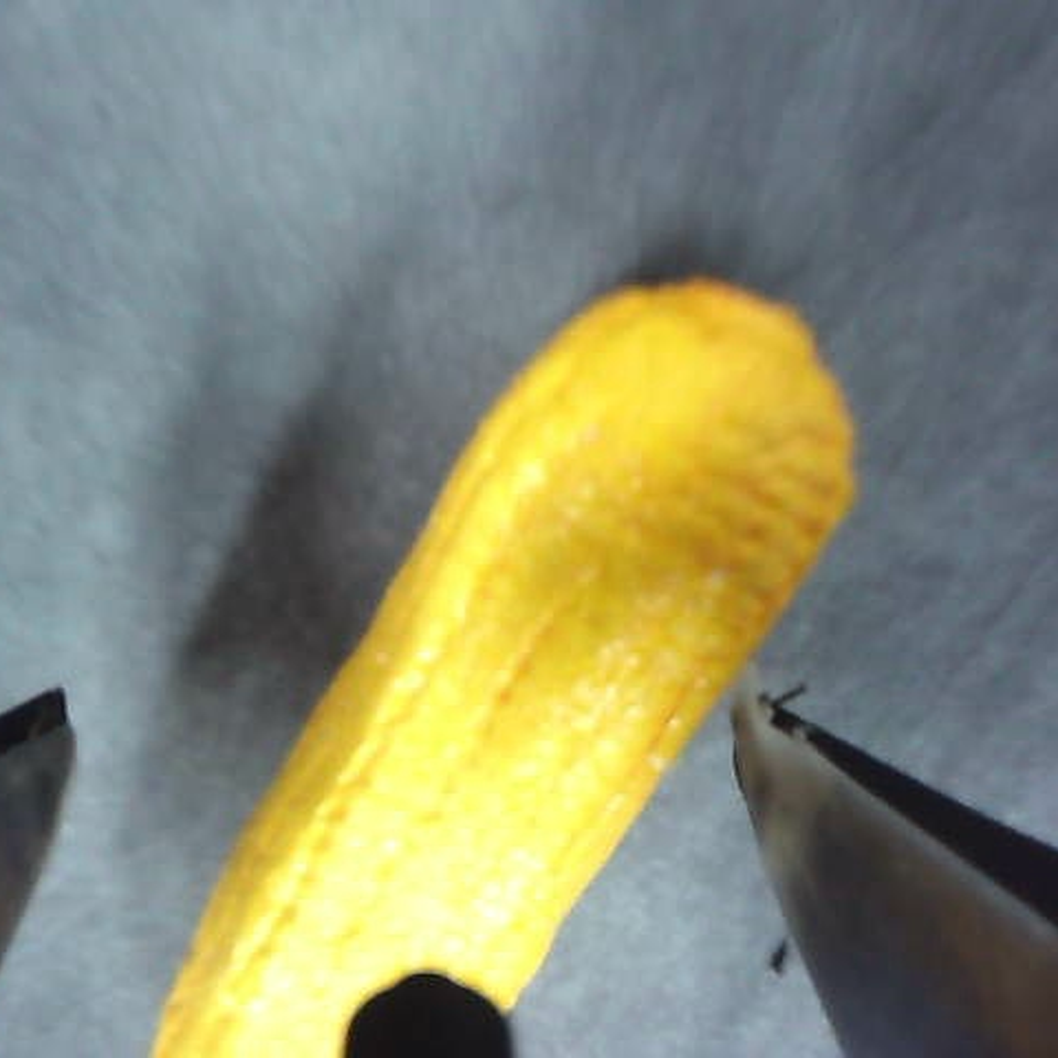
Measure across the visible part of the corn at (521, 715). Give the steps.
Actual size ≈ 4.0 cm
Edges: (373, 620), (649, 798)
Size in pixels = √((649 - 373)² + (798 - 620)²) = 328 px
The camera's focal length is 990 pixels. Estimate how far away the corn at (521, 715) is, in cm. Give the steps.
Distance from the camera = focal length × actual size / size in pixels = 990 × 4.0 / 328 = 12.1 cm
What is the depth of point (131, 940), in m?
0.158
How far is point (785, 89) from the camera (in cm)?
14.0
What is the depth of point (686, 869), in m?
0.154
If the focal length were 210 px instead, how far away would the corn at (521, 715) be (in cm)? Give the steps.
Distance from the camera = focal length × actual size / size in pixels = 210 × 4.0 / 328 = 2.6 cm
